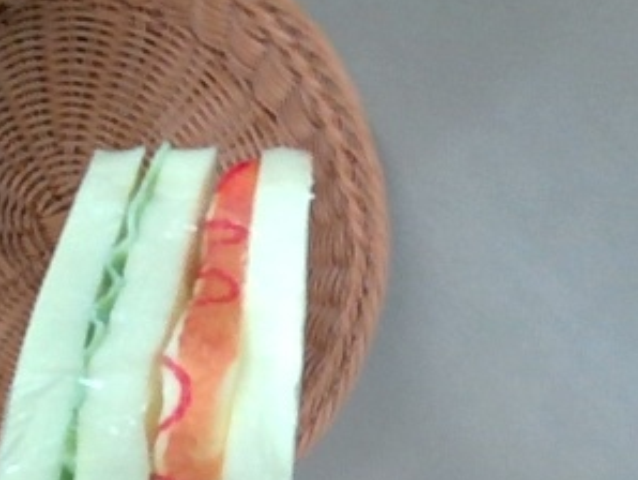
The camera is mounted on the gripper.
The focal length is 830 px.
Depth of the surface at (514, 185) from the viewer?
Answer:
41.2 cm.
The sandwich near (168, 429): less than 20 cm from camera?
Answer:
Yep.
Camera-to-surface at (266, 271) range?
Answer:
15.9 cm.
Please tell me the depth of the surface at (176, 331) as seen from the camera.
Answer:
14.7 cm.
